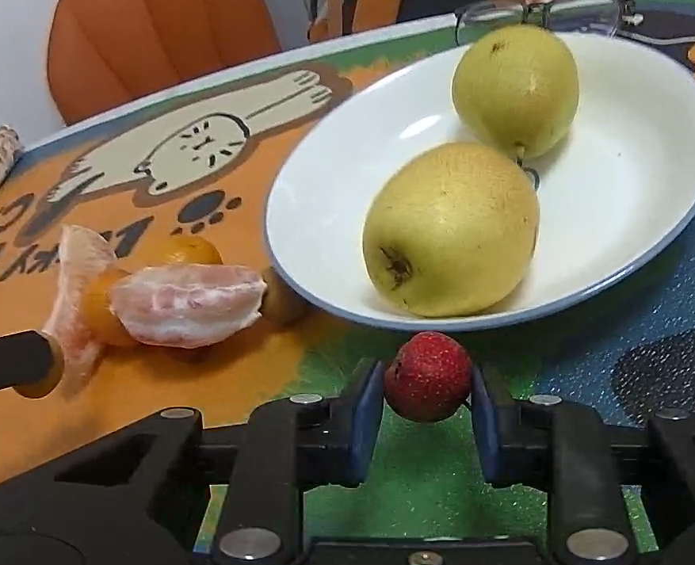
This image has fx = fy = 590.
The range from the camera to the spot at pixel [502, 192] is 0.19m.
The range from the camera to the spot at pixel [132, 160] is 0.51m.
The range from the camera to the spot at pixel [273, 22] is 1.12m.
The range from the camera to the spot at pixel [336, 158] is 0.31m.
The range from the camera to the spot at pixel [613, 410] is 0.18m.
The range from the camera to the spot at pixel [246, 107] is 0.48m.
